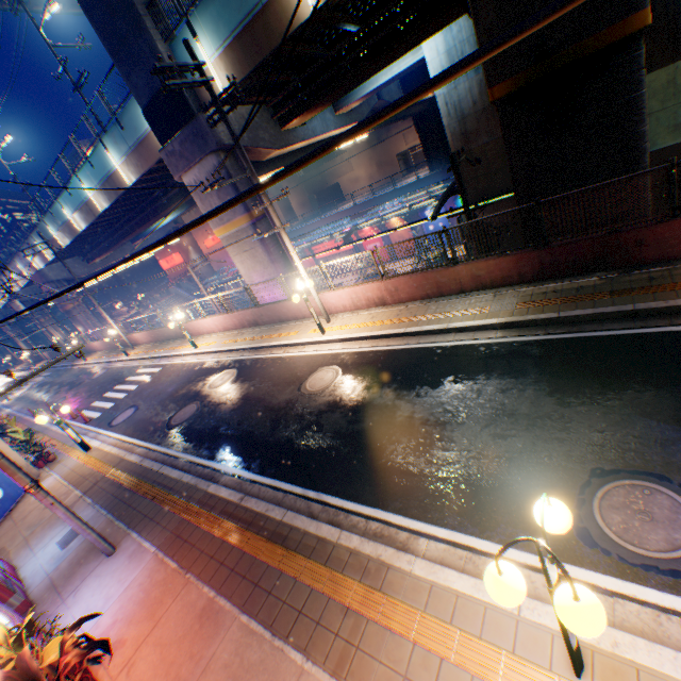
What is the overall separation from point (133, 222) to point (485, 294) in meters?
28.8

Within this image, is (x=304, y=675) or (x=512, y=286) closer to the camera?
(x=304, y=675)

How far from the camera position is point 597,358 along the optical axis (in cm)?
684

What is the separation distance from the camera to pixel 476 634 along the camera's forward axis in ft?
12.9

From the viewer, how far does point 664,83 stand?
13.7m

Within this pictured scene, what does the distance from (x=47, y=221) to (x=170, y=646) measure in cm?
3509

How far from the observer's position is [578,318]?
7918 millimetres

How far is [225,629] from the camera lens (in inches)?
205

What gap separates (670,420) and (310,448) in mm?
6698

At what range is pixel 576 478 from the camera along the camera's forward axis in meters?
5.09

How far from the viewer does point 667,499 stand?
4398 mm

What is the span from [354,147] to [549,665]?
6065 cm

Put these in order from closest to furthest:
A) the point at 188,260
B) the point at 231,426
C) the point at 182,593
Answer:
the point at 182,593 → the point at 231,426 → the point at 188,260

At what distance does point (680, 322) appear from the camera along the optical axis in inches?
263

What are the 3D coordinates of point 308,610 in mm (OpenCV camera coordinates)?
(-470, 3908, 4934)

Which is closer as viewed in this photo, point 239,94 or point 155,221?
point 239,94

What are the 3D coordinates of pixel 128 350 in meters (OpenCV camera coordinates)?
(-17.71, 0.84, 28.41)

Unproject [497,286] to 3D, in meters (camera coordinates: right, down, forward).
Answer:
(4.81, -1.65, 10.44)

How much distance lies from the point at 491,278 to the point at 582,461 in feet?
21.0

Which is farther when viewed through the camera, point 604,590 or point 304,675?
point 304,675

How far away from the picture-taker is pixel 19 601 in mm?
7293

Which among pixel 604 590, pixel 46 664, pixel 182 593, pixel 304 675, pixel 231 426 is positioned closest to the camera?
pixel 604 590

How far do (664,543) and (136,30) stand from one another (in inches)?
821
